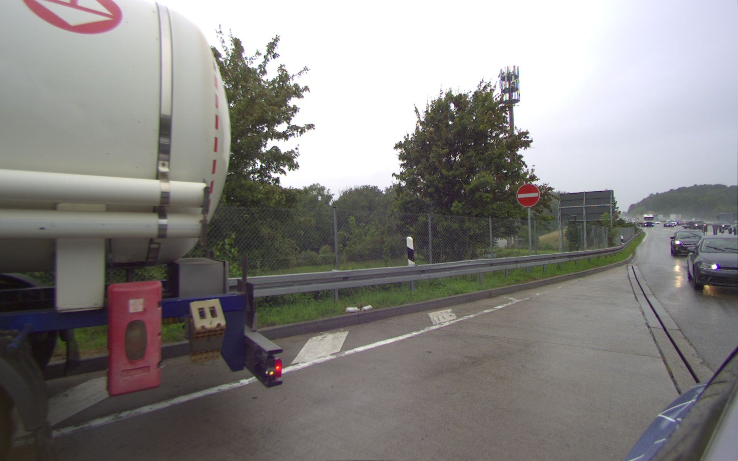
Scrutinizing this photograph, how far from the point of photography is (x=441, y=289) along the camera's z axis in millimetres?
8708

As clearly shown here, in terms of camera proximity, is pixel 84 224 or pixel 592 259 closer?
pixel 84 224

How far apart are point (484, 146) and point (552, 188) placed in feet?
13.2

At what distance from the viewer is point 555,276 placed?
11425mm

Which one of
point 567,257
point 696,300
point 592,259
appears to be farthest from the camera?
point 592,259

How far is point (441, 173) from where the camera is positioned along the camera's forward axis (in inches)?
722

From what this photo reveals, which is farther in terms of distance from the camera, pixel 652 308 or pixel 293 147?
pixel 293 147

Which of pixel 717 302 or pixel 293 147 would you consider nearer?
pixel 717 302

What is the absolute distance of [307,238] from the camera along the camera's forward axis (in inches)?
2970

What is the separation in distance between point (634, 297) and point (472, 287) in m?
3.61

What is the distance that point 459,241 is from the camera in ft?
70.9

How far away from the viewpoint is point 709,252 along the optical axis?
401 inches

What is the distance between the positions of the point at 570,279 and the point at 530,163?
30.9 feet

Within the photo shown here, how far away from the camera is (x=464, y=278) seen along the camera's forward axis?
1026 centimetres

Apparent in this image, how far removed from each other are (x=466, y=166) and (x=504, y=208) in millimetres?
2987

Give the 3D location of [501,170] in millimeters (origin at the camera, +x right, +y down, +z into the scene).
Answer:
(7135, -2797, 19890)

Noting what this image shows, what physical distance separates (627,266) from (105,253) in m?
19.1

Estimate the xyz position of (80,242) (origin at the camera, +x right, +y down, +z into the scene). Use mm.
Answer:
(-1703, 95, 2290)

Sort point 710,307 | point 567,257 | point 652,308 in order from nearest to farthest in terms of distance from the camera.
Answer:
point 710,307 → point 652,308 → point 567,257

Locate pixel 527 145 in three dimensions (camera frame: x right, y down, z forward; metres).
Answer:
(8.28, -3.94, 19.33)

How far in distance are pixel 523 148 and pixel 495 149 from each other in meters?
2.83

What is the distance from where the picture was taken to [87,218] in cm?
211

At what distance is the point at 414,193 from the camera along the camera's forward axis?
1987cm
